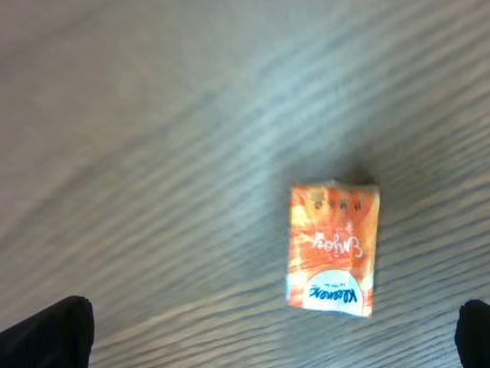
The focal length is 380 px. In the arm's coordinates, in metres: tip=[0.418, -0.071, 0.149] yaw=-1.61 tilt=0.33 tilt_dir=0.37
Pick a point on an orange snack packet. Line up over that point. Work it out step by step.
Orange snack packet: pixel (334, 212)
Going straight down, the gripper lands at: (308, 213)
Offset right in the image ≈ 0.015 m
Offset up in the image ≈ 0.002 m
Image right, in the arm's axes = (cos(yaw), sin(yaw)) = (cos(-1.61), sin(-1.61)) = (-0.039, -0.999)
Image up, in the arm's axes = (-sin(yaw), cos(yaw)) = (0.999, -0.039)
Move = offset right × image right + offset up × image up = 0.015 × (-0.039, -0.999) + 0.002 × (0.999, -0.039) = (0.001, -0.015) m
Goal = tip + move = (0.418, -0.071) + (0.001, -0.015) = (0.419, -0.086) m
Distance to move = √(0.001² + (-0.015)²) = 0.015 m
Lined up to begin with (within 0.02 m)? 0.015 < 0.02, so yes
